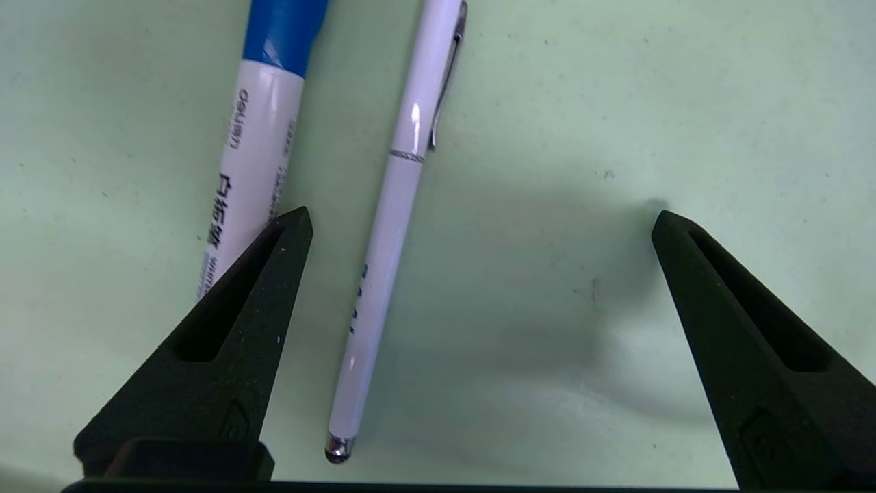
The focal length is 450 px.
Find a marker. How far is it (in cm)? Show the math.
Location: (257, 157)
Endpoints: (226, 142), (289, 154)
Apparent size = √((289 − 226)² + (154 − 142)²) = 64 px
Real size ≈ 1.5 cm
Depth = focal length × real size / apparent size = 450 × 1.5 / 64 = 10.5 cm
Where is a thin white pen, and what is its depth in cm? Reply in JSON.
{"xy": [394, 226], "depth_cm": 11.4}
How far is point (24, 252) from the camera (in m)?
0.118
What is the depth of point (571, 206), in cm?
11.8
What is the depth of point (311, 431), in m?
0.127
